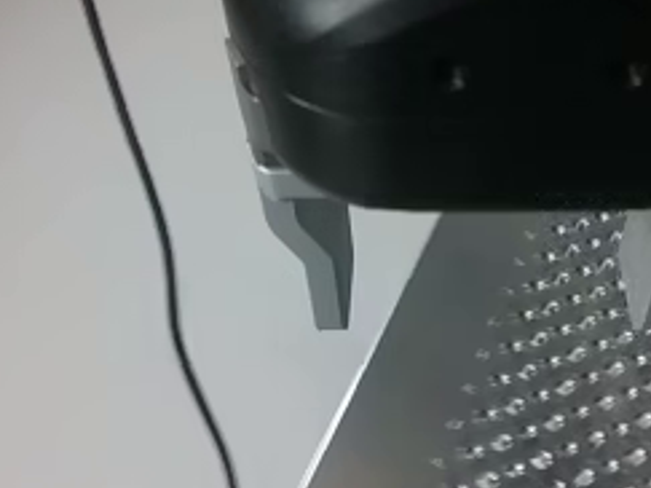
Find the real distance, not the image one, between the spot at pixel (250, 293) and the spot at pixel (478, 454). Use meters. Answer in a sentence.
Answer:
The segment joining the spot at pixel (250, 293) and the spot at pixel (478, 454) has a length of 0.137 m.
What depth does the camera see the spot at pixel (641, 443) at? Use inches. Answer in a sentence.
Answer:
The spot at pixel (641, 443) lies at roughly 14.3 in from the camera.
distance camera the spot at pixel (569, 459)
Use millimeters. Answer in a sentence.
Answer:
Relative to the camera, the spot at pixel (569, 459) sits at a depth of 359 mm.
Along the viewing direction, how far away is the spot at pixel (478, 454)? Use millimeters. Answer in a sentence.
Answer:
The range from the camera to the spot at pixel (478, 454) is 359 mm.
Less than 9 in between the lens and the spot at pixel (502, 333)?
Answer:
No.
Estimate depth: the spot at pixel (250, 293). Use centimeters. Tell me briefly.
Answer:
The depth of the spot at pixel (250, 293) is 41.1 cm.
